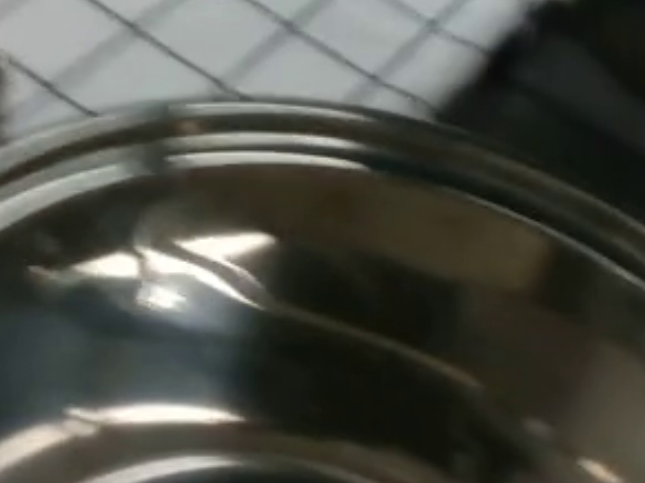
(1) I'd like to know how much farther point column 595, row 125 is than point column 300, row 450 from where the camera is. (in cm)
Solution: 21.4 centimeters.
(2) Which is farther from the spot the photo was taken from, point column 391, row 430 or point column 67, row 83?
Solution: Point column 67, row 83.
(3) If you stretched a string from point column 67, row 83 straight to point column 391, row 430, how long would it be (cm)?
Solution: 26.0 centimeters.
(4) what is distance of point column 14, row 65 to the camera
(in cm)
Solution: 57.6 centimeters.
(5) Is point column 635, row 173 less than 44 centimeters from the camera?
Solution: No.
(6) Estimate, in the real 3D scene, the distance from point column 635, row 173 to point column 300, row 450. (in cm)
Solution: 25.8 centimeters.
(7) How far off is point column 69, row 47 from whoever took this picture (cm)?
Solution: 59.1 centimeters.
